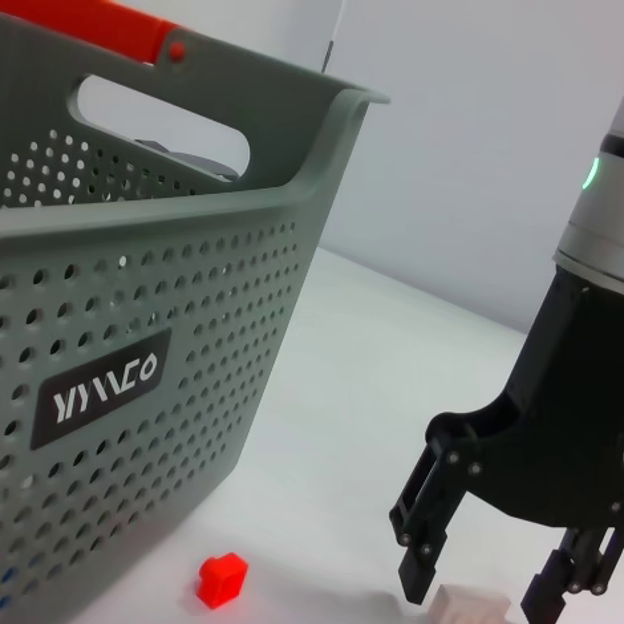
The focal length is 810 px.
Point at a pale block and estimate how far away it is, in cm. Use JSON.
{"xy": [469, 612], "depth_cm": 34.2}
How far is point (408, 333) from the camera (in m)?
0.696
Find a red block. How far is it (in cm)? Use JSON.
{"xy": [221, 579], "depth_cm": 31.1}
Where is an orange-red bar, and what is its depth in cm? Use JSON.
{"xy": [100, 21], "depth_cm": 42.1}
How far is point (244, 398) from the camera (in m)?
0.358
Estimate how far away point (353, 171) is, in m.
0.867
